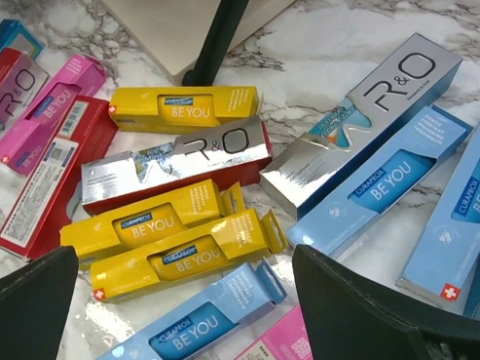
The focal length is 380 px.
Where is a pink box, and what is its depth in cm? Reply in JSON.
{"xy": [276, 358], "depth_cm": 27.7}
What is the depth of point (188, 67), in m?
0.416
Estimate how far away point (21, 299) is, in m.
0.103
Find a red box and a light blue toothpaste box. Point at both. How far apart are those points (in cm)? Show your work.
Red box: at (50, 199), depth ≈ 38.7 cm
Light blue toothpaste box: at (439, 270), depth ≈ 26.5 cm
Offset across the image ≈ 32.3 cm
Depth offset = 38.7 - 26.5 = 12.2 cm
Total distance = sqrt(offset across the image^2 + depth offset^2) = sqrt(32.3^2 + 12.2^2) = 34.5 cm
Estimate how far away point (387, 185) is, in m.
0.307
